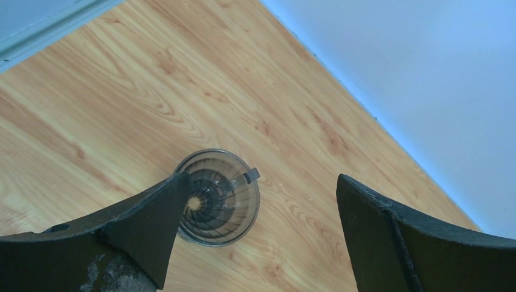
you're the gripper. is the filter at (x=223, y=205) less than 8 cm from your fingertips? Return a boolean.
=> false
